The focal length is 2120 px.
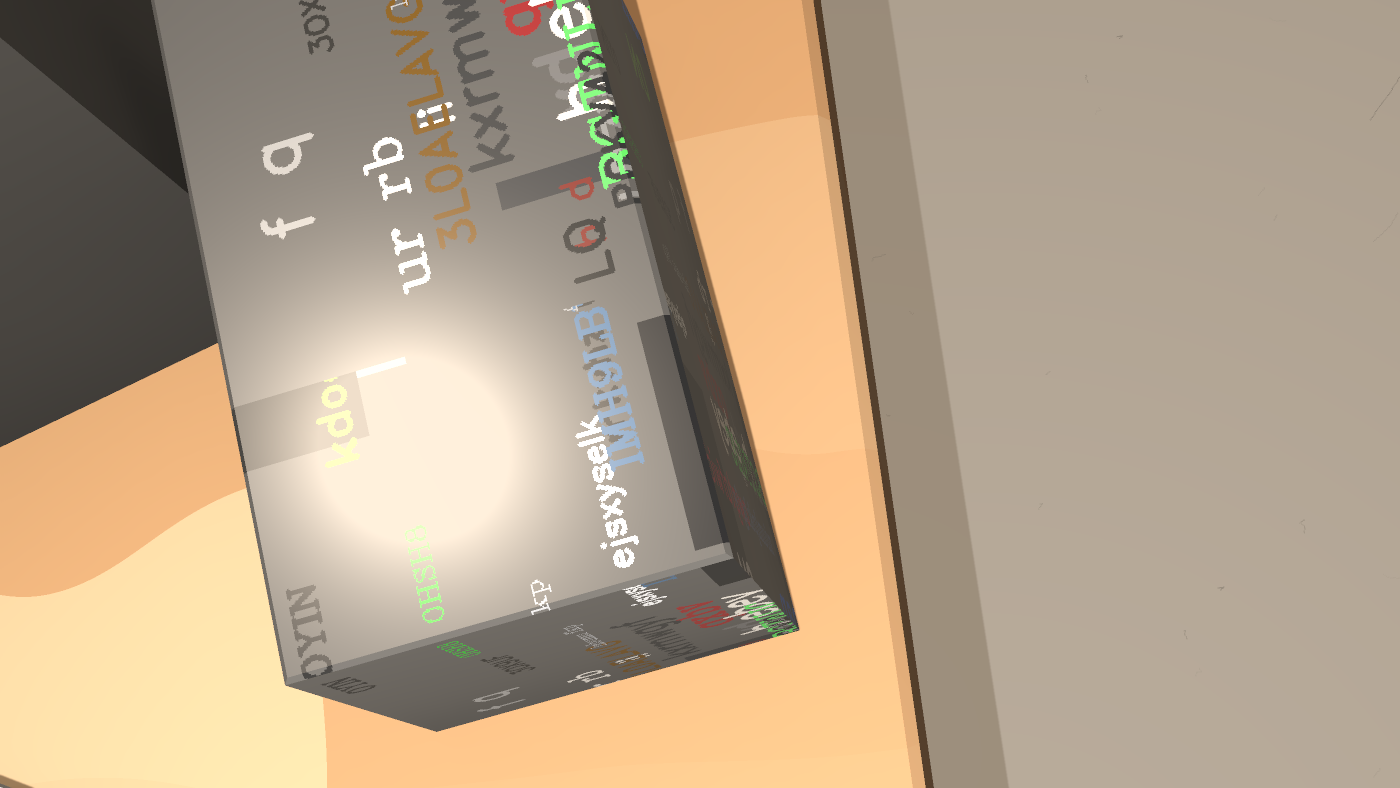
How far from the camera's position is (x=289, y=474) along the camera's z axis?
299mm

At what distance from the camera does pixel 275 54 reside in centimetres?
31.5

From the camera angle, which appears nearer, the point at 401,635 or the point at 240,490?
the point at 401,635

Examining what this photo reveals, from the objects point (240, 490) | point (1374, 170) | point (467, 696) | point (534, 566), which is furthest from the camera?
point (1374, 170)

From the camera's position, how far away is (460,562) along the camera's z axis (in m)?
0.292

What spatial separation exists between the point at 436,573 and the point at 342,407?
0.028 m

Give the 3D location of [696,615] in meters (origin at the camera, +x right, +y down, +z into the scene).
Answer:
(-0.001, 0.033, 0.319)

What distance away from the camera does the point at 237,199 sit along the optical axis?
1.019ft

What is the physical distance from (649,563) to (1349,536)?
3.426 feet

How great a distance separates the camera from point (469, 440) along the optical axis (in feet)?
0.970

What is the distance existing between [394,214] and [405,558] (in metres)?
0.050

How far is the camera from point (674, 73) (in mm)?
385

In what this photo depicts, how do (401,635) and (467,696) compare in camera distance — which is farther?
(467,696)

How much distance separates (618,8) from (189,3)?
74mm

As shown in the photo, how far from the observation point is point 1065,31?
1.359 metres

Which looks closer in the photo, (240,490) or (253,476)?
(253,476)

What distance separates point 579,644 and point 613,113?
0.079 meters

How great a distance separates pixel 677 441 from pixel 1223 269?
3.505ft

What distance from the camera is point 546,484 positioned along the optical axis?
0.959 feet

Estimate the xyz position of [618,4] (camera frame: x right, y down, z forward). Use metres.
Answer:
(-0.014, -0.066, 0.359)

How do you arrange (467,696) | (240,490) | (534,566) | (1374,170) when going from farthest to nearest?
(1374,170)
(240,490)
(467,696)
(534,566)

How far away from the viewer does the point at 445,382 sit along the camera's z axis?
0.298 m

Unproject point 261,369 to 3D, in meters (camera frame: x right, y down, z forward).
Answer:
(-0.063, -0.004, 0.304)
